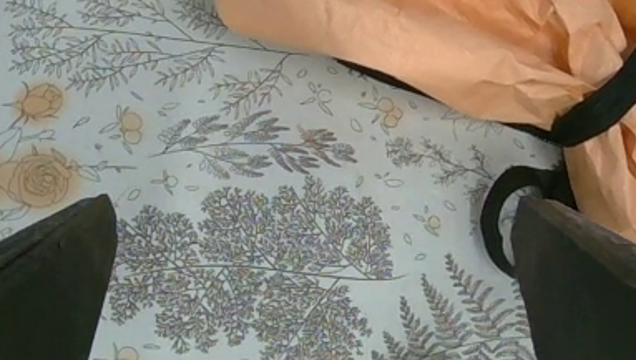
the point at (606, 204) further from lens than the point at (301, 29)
yes
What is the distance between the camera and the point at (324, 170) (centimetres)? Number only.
39.2
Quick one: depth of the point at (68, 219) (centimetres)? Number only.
12.6
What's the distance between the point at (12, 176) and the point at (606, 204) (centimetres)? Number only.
31.3
